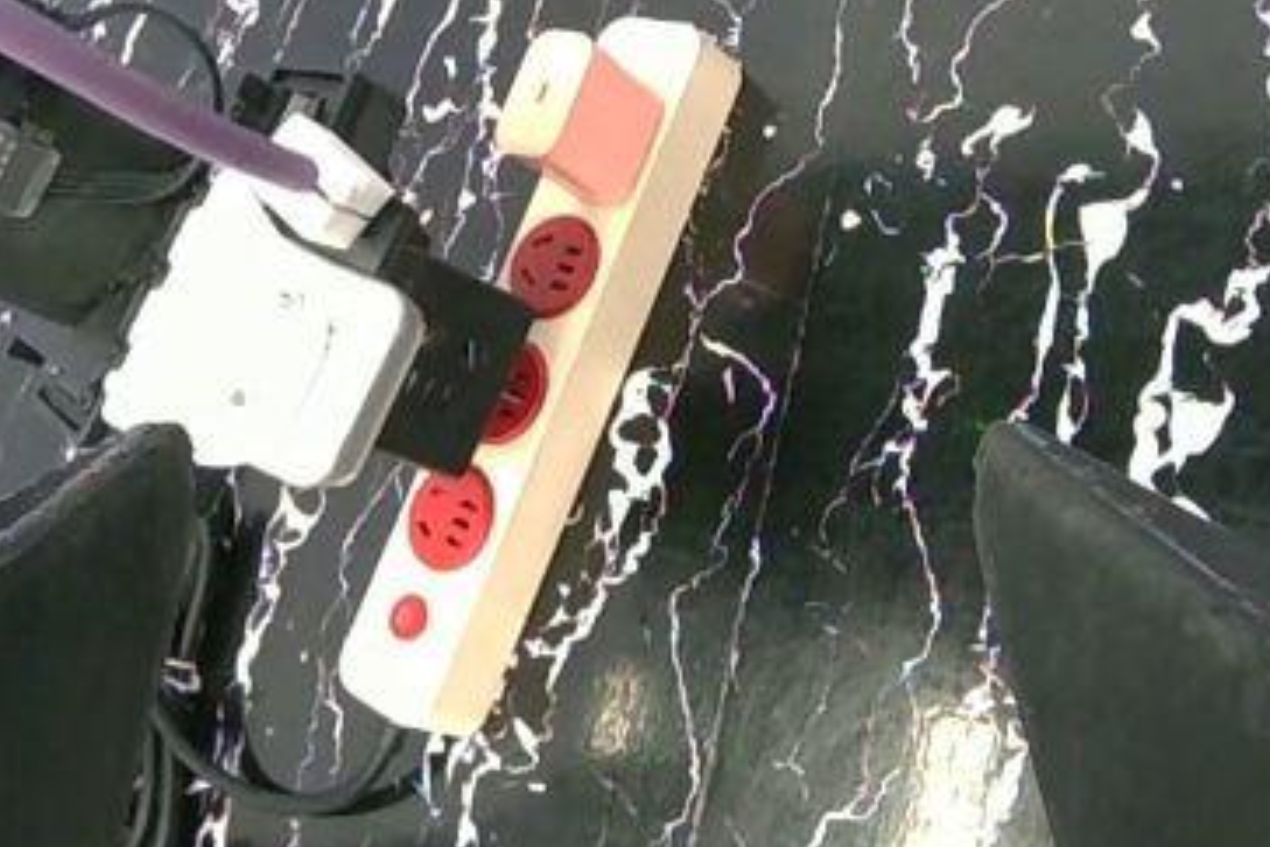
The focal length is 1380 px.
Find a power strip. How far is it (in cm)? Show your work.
Location: (624, 117)
Endpoints: (379, 712), (652, 22)
Apparent size = sqrt((652 - 379)**2 + (712 - 22)**2) = 742 px
Actual size ~ 24.6 cm
Distance from the camera = focal length * actual size / apparent size = 1380 * 24.6 / 742 = 45.8 cm
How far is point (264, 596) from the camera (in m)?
0.533
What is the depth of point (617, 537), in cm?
44.7
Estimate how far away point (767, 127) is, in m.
0.468
